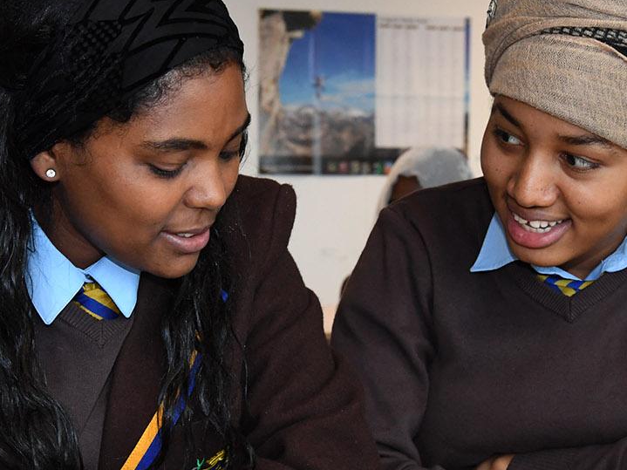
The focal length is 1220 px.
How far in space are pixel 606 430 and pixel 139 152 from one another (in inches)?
27.3

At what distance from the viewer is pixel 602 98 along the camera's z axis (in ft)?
4.69

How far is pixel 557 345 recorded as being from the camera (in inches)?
62.3

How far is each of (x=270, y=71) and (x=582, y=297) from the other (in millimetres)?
4473

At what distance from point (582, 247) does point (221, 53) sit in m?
0.53

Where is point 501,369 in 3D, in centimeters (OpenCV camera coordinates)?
(24, 17, 159)

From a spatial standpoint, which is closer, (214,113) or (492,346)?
(214,113)

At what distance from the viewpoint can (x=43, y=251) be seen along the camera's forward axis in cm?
140

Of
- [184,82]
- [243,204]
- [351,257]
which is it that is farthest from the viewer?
[351,257]

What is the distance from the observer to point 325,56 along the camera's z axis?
6.02 m

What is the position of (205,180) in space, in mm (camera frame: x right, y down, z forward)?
(-116, -58, 1306)

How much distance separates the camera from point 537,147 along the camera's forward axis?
4.87 ft

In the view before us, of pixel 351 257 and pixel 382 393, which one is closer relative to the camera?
pixel 382 393

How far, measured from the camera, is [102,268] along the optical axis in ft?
4.63

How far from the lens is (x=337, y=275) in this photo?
19.8ft

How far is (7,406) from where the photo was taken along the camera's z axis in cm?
131

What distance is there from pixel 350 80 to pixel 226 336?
473cm

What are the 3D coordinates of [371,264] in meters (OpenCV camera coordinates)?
(0.08, 0.04, 1.68)

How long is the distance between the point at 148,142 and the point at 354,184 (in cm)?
482

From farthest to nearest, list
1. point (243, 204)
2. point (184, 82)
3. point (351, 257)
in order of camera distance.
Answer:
1. point (351, 257)
2. point (243, 204)
3. point (184, 82)

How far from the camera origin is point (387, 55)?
6154 mm

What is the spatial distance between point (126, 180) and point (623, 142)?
584mm
